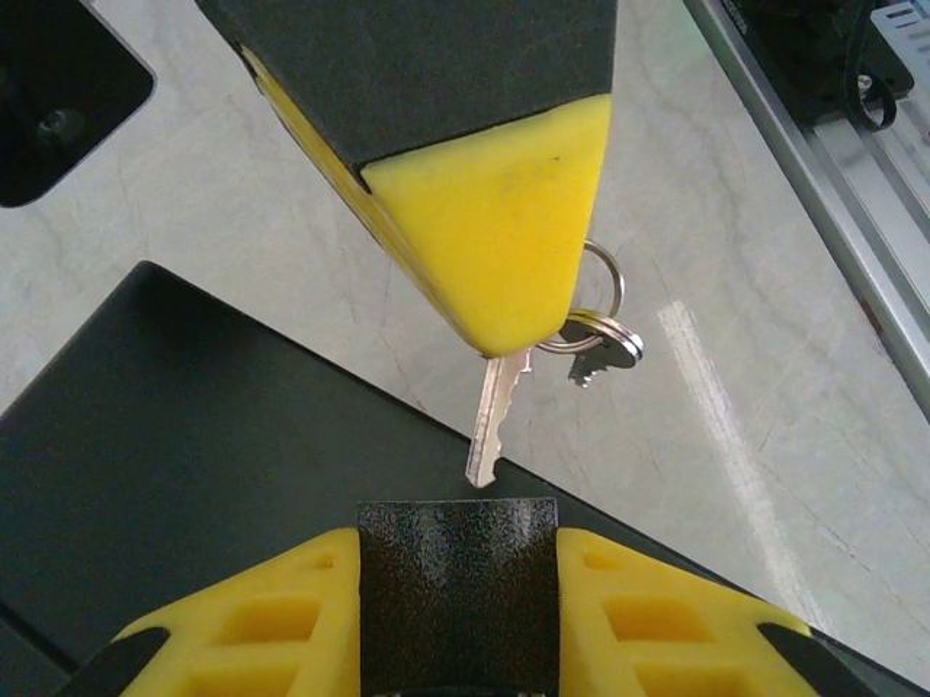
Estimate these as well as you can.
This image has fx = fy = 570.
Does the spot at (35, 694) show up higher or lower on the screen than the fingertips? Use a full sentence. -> The spot at (35, 694) is lower in the camera image.
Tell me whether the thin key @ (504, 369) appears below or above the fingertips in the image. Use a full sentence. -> The thin key @ (504, 369) appears above the fingertips in the image.
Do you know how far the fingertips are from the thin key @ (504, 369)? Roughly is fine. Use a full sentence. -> The gap between the jaw tips and the thin key @ (504, 369) is about 3 centimeters.
